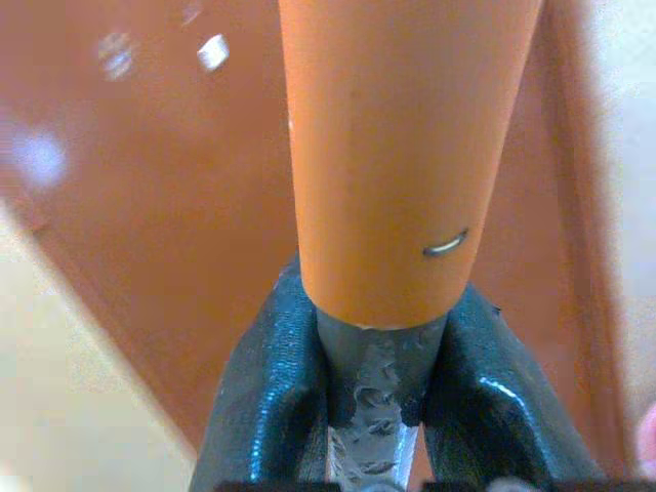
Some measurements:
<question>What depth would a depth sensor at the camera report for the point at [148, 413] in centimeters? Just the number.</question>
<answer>83.1</answer>
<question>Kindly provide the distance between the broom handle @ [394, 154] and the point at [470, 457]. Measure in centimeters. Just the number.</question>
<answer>4.6</answer>
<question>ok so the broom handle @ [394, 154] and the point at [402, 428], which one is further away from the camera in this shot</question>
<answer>point at [402, 428]</answer>
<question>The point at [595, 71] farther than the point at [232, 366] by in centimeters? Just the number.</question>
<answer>40.6</answer>
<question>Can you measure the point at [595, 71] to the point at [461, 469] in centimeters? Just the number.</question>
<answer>54.1</answer>
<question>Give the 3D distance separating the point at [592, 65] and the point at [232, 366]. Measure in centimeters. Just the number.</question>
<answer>55.3</answer>
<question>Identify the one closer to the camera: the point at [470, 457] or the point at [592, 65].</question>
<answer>point at [470, 457]</answer>
